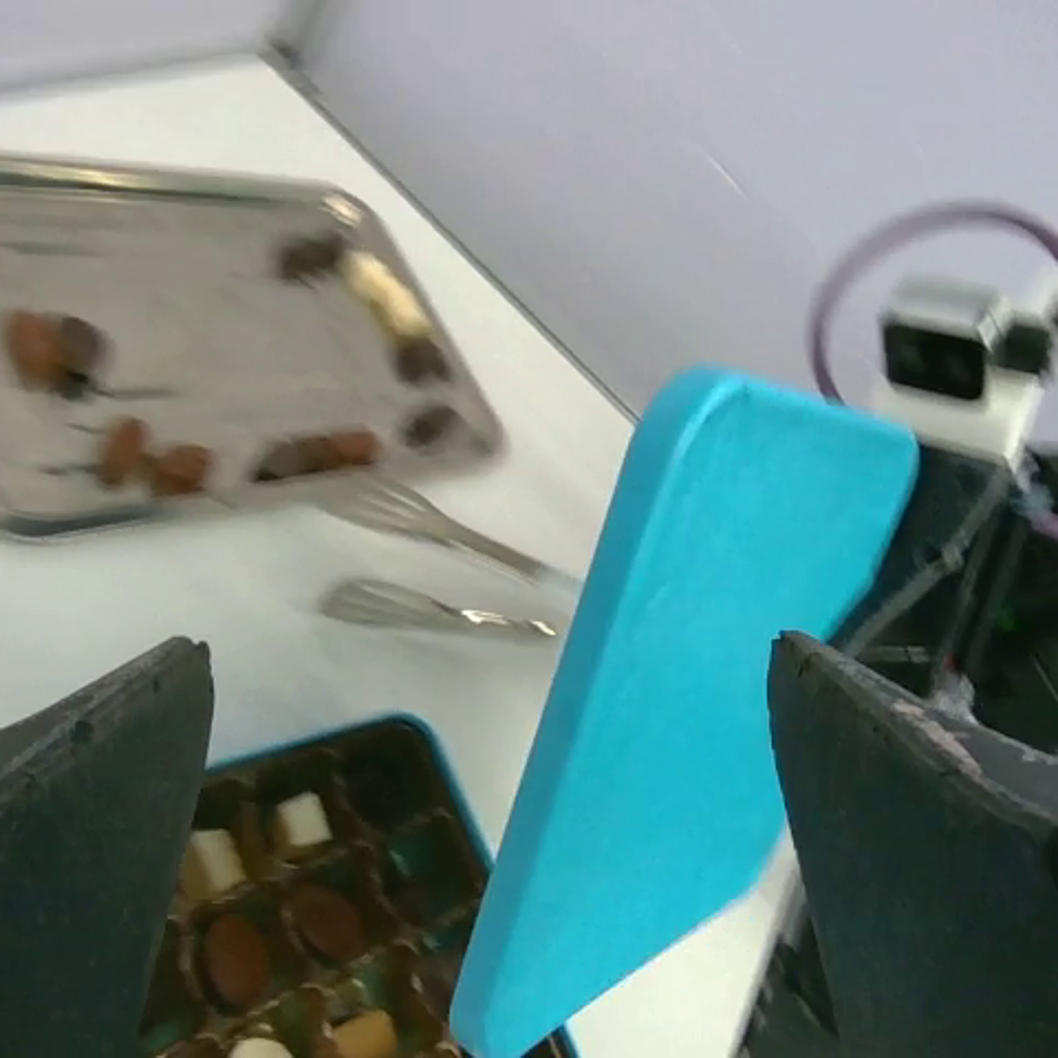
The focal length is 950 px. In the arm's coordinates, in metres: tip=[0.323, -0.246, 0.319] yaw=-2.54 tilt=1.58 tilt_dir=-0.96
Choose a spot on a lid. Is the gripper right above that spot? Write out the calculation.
Lid: at (768, 474)
Spot straight below the gripper: (102, 1039)
Offset right in the picture ~ 0.083 m
Offset up in the picture ~ 0.082 m
Picture right, in the arm's axes = (cos(yaw), sin(yaw)) = (cos(-2.54), sin(-2.54)) = (-0.824, -0.566)
Picture up, in the arm's axes = (-sin(yaw), cos(yaw)) = (0.566, -0.824)
Move = offset right * picture right + offset up * picture up = 0.083 * (-0.824, -0.566) + 0.082 * (0.566, -0.824) = (-0.022, -0.115) m
Target = tip + move = (0.323, -0.246) + (-0.022, -0.115) = (0.301, -0.361) m
Length of the move = sqrt((-0.022)**2 + (-0.115)**2) = 0.117 m
Lined up (within 0.02 m)? 0.117 >= 0.02, so no
